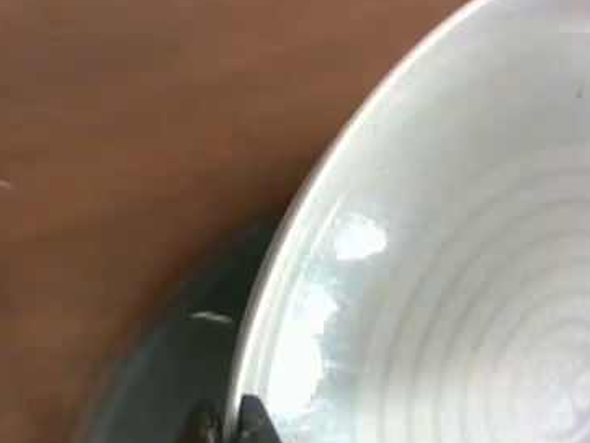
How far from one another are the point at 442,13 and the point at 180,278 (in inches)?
7.70

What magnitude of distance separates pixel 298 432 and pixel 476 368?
53mm

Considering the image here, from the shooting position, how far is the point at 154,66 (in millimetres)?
272

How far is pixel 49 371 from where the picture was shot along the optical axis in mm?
250

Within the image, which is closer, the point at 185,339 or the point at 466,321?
the point at 466,321

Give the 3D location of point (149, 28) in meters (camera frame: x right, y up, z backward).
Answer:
(-0.076, 0.101, -0.273)

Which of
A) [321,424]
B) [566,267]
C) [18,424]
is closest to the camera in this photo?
[321,424]

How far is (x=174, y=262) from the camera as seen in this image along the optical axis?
26.3 centimetres

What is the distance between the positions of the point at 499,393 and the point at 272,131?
0.563ft

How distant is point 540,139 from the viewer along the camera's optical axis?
0.14m

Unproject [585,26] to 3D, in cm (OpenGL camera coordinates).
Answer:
(6.9, 4.7, -13.7)

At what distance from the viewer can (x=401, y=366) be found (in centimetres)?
13.7

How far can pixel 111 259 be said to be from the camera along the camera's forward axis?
0.26m

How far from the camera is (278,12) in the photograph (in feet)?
0.93

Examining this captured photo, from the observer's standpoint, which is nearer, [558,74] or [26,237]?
[558,74]

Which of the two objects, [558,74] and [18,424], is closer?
[558,74]

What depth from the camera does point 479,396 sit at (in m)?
0.15

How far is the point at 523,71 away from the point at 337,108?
15.2 cm

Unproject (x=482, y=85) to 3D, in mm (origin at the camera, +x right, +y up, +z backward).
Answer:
(44, 32, -132)

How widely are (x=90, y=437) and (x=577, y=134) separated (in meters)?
0.24

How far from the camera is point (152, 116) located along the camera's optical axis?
10.59 inches

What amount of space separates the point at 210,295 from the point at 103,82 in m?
0.12

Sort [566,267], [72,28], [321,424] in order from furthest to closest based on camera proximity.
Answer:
[72,28], [566,267], [321,424]
